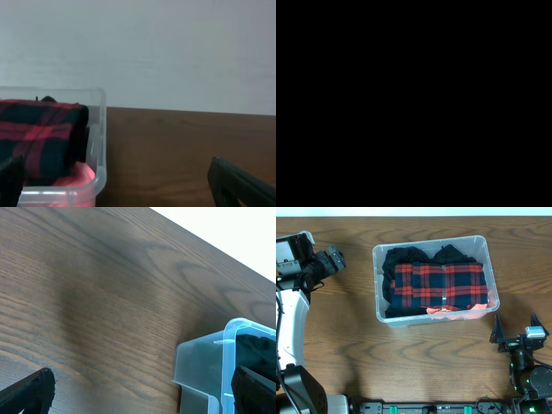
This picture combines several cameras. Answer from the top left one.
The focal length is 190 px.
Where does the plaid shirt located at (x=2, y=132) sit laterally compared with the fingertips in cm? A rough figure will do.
Left 12 centimeters.
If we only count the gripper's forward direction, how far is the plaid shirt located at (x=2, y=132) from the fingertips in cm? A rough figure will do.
10 centimeters.
